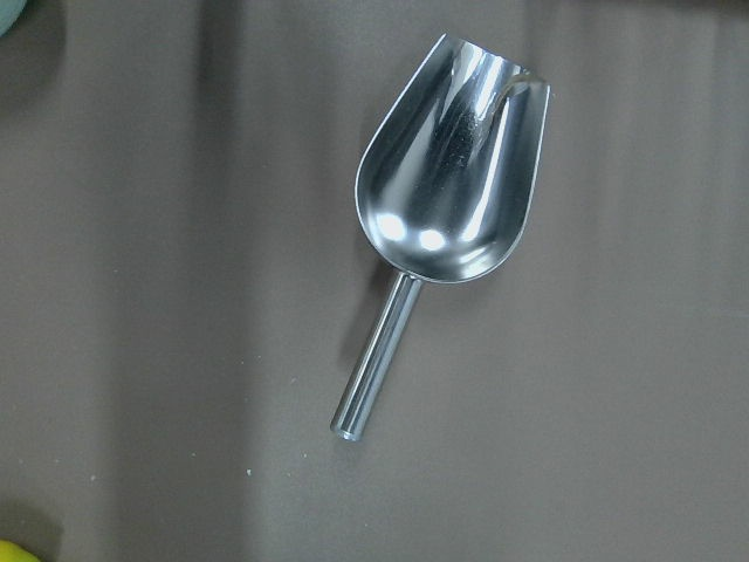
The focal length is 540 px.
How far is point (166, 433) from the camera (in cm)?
33.8
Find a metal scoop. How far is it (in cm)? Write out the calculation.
Location: (446, 176)
Edges: (335, 433), (503, 59)
Span in pixels = √((503 − 335)² + (433 − 59)²) = 410 px
Physical span ≈ 23.2 cm
Depth = focal length × physical span ÷ span in pixels = 540 × 23.2 ÷ 410 = 30.6 cm
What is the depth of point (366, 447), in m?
0.344
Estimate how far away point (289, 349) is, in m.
0.337
